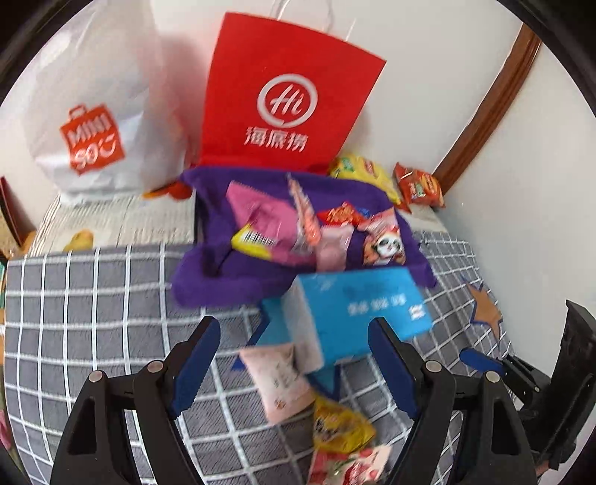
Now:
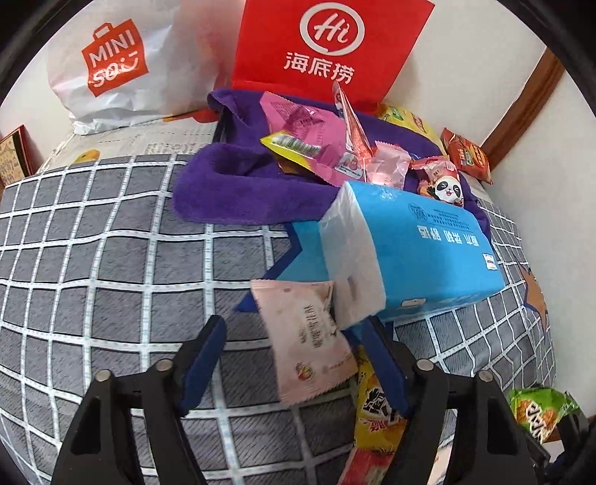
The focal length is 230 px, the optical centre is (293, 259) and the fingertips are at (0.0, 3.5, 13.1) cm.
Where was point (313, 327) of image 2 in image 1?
[282, 376]
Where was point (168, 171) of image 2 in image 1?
[162, 263]
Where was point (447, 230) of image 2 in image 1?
[376, 299]
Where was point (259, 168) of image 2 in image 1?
[231, 254]
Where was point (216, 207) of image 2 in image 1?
[206, 298]
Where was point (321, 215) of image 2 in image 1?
[281, 293]
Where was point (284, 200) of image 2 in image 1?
[254, 291]
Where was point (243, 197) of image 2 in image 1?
[225, 291]
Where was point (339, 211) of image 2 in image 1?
[293, 297]
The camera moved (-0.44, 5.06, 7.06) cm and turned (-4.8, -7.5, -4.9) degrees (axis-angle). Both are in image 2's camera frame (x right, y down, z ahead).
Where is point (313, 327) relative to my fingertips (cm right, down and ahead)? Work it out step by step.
Same point in image 1: (282, 376)
Lens distortion: too large to triangulate
Estimated depth ≈ 12.1 cm
Right of the camera = (x − centre x) × depth ÷ focal length = (313 − 293) × 12.1 ÷ 230 = 1.1 cm
Down from the camera = (y − centre y) × depth ÷ focal length = (327 − 259) × 12.1 ÷ 230 = 3.6 cm
From the fingertips = (right, down, depth) − fingertips = (1.1, 3.6, 12.1) − (0.0, 3.5, 13.1) = (1.1, 0.1, -1.0) cm
If I closed now, would that point be between the fingertips? yes
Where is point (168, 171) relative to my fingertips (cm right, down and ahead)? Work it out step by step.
Same point in image 1: (162, 263)
Lens distortion: too large to triangulate
Estimated depth ≈ 17.0 cm
Right of the camera ≈ -11.0 cm
Down from the camera ≈ -7.8 cm
From the fingertips = (right, down, depth) − fingertips = (-11.0, -7.8, 17.0) − (0.0, 3.5, 13.1) = (-11.0, -11.3, 3.9) cm
If I closed now, would that point be between the fingertips? no
